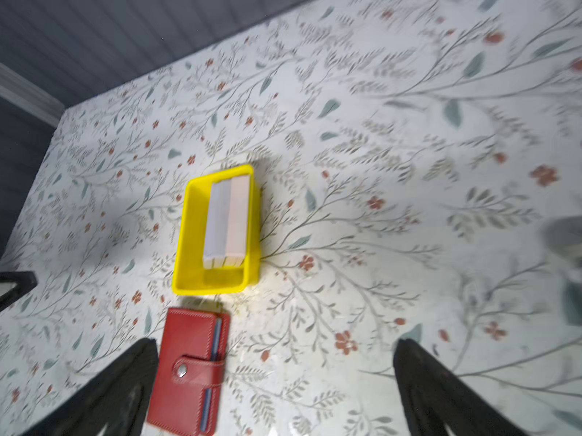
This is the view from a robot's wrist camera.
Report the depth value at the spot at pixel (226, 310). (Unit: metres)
0.272 m
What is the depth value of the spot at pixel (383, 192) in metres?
0.251 m
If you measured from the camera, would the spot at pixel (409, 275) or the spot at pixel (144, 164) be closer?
the spot at pixel (409, 275)
